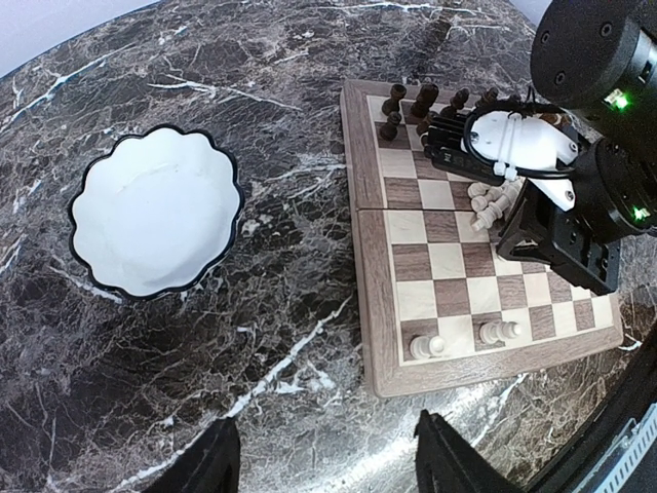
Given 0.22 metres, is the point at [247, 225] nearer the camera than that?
no
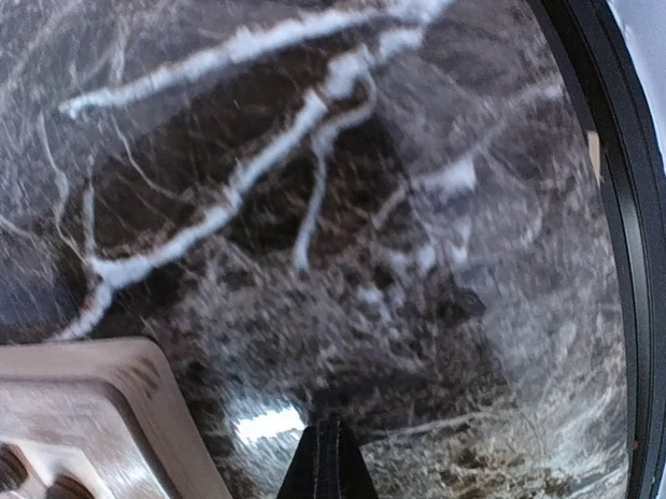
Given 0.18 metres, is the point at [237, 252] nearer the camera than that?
yes
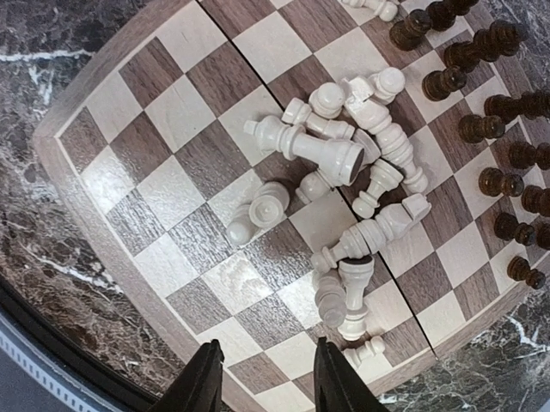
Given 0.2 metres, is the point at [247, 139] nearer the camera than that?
yes
